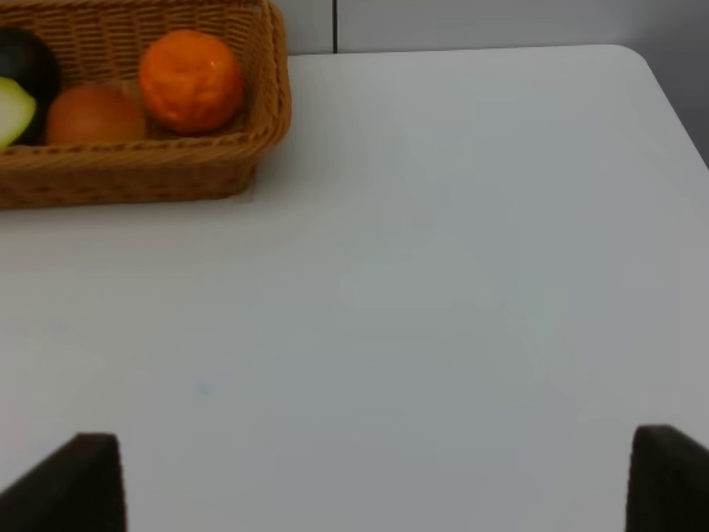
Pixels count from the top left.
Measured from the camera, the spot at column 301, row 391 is 43.6 cm away.
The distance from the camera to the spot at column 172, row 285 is 48.9 cm.
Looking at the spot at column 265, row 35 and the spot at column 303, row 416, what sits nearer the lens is the spot at column 303, row 416.
